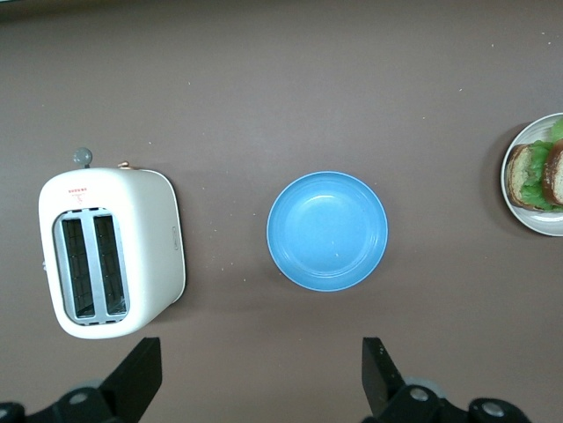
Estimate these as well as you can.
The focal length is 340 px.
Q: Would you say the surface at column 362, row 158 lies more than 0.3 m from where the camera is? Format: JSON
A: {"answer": true}
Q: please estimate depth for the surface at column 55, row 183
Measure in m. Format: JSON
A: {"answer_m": 0.424}
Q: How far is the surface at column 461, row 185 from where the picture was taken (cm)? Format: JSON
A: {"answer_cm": 57.3}
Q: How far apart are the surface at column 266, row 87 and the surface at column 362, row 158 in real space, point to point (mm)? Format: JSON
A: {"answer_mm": 200}
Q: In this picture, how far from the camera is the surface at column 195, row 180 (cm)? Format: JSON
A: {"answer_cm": 58.3}
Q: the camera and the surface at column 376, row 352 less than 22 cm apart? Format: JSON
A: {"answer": true}
